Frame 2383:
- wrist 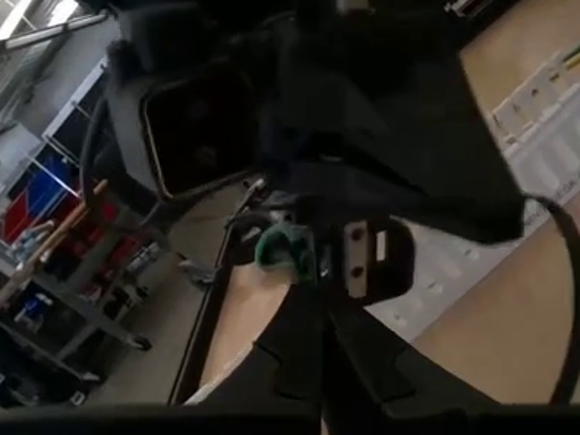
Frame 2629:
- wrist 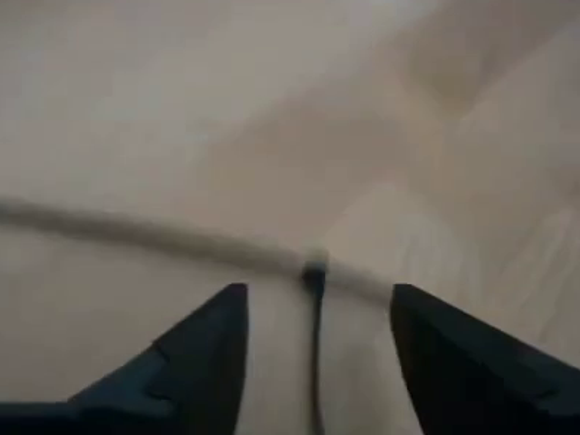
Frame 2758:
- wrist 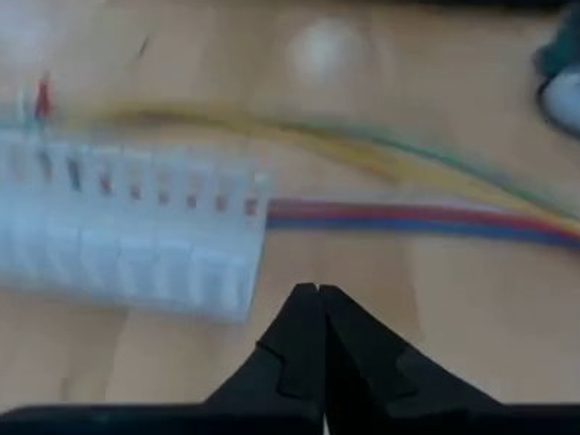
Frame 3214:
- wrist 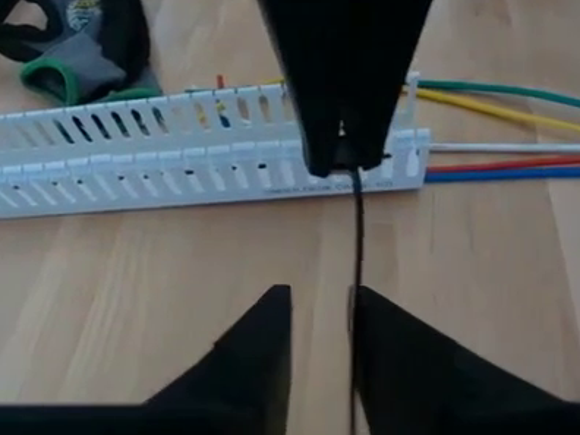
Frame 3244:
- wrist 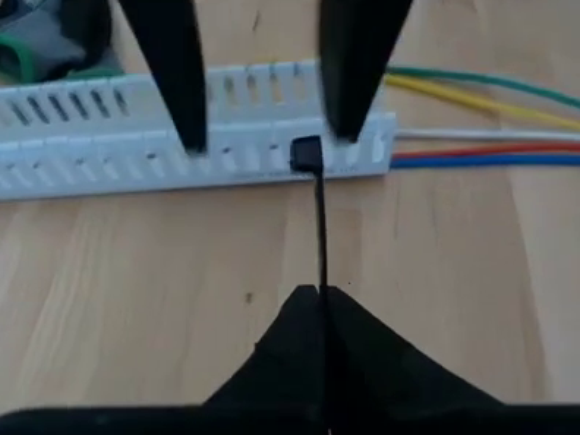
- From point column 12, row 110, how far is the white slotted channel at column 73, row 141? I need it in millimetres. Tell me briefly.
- About 73 mm apart.
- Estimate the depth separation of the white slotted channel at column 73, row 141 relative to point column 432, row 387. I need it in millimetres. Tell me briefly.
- Just about 198 mm.
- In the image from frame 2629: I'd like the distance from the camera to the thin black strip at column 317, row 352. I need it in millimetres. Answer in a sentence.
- It's about 116 mm away.
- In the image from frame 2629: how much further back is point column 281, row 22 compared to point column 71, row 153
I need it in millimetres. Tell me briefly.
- Roughly 50 mm.
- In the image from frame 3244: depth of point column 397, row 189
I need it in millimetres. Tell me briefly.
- 280 mm.
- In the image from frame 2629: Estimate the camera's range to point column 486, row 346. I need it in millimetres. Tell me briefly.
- Depth: 74 mm.
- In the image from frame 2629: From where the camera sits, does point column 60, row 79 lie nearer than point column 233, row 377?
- No.
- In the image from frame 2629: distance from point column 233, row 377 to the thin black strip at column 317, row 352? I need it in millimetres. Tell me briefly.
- Around 33 mm, point to point.
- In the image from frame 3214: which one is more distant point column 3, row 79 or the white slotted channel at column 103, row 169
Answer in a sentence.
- I think point column 3, row 79.
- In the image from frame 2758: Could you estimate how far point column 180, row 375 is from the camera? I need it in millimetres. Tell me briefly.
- Approximately 186 mm.
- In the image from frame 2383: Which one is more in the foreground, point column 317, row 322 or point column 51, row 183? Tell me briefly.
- Point column 317, row 322, by the look of it.
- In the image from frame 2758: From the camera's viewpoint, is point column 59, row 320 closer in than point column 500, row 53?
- Yes.
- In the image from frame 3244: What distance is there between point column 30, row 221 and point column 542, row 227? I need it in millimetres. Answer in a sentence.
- I'd say 298 mm.
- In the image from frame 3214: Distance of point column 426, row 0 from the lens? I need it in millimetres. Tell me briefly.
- Close to 70 mm.
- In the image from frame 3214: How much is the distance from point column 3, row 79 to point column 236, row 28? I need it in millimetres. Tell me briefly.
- Roughly 209 mm in a straight line.
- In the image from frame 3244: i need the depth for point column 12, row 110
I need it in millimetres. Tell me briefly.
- Roughly 297 mm from the viewpoint.
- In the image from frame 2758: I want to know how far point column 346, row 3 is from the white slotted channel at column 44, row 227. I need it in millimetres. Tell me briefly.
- Best guess: 323 mm.
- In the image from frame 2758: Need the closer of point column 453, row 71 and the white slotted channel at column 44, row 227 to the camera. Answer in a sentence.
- It's the white slotted channel at column 44, row 227.
